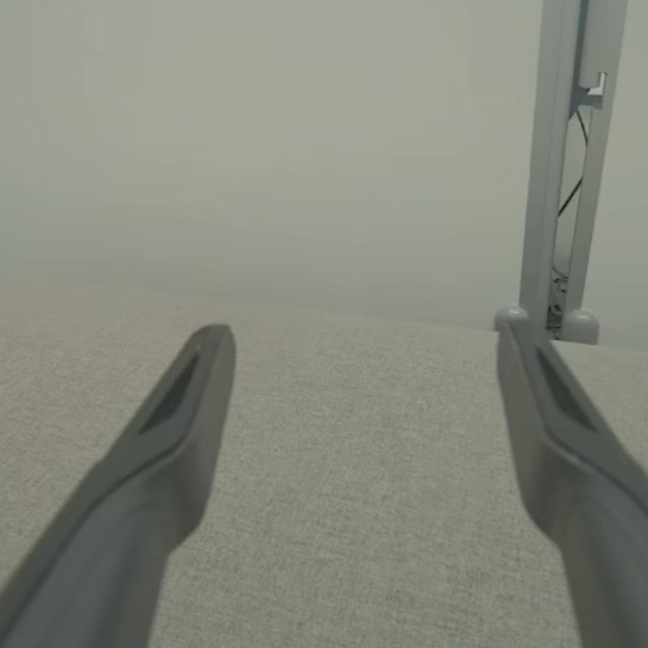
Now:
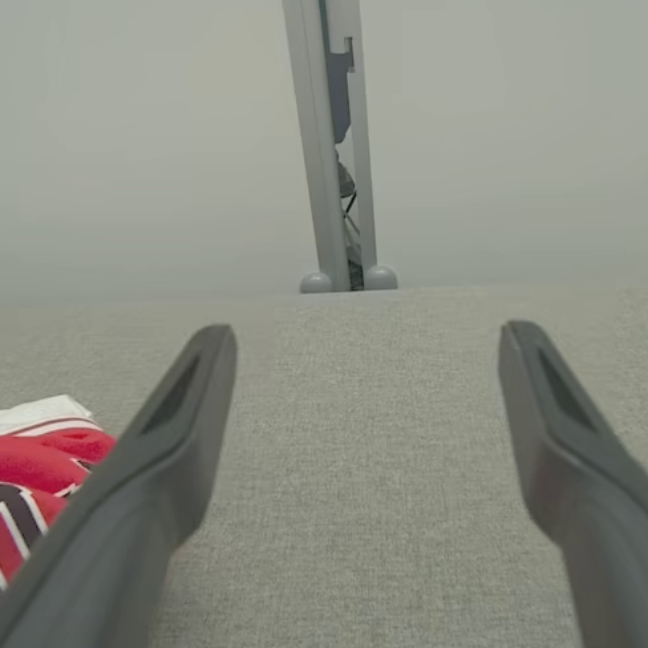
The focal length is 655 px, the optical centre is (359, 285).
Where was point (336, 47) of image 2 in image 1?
[586, 82]
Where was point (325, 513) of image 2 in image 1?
hidden
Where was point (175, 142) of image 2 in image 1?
[401, 160]
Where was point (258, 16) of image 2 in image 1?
[511, 46]
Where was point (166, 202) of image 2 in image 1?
[379, 216]
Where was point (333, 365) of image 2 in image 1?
hidden
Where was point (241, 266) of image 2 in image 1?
[438, 290]
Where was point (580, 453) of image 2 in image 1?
on the gripper
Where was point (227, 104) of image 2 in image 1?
[461, 129]
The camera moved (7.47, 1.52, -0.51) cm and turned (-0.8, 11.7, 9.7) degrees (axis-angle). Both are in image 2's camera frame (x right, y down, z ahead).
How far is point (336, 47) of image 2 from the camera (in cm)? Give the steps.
In image 1: (586, 82)
Lens distortion: small
Corrected for the turn = (586, 82) rotated by (0.8, -11.7, -9.7) degrees = (409, 58)
Disparity in x = 409 - 336 = 73 px
Pixels from centre = 409 - 359 = 50 px
Depth = (focal length * move right - pixels from centre * move ahead) / disparity = (655 * 7.47 - 50 * (-0.51)) / 73 = (4892.85 - (-25.5)) / 73 = 4918.35 / 73 = 67.4 cm
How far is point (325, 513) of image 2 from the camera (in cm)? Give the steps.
In image 1: hidden, so can't triangulate
Estimated depth ~ 28.1 cm
